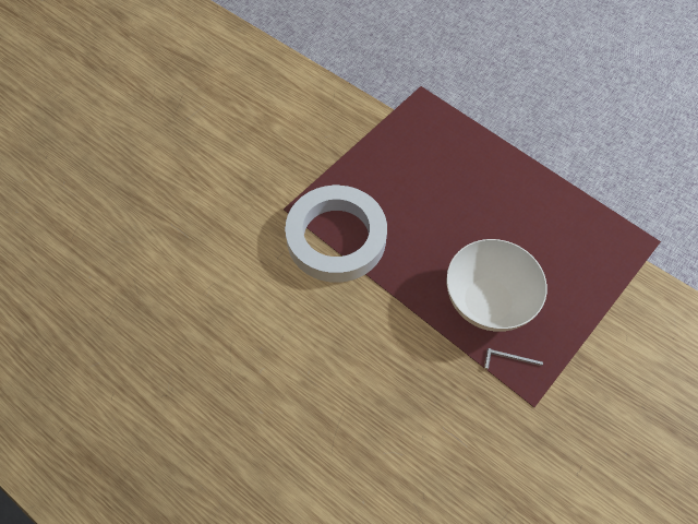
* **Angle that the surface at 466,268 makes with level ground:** 54 degrees
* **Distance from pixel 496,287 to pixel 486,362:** 9.1 cm
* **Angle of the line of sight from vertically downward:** 28 degrees
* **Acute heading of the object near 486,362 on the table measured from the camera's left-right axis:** 14 degrees
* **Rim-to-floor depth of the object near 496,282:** 4.4 cm
